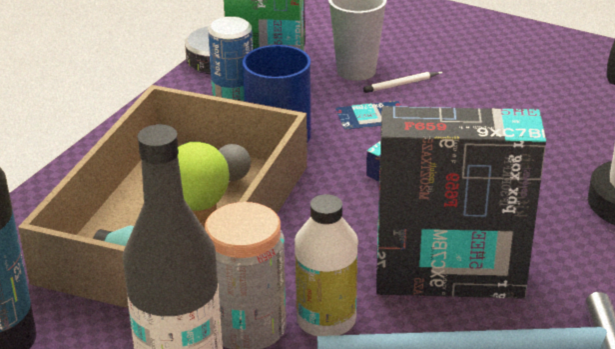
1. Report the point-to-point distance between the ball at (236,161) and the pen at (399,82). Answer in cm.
~32.0 cm
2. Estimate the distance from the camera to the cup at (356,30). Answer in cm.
~149.2 cm
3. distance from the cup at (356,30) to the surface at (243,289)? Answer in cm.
~53.7 cm
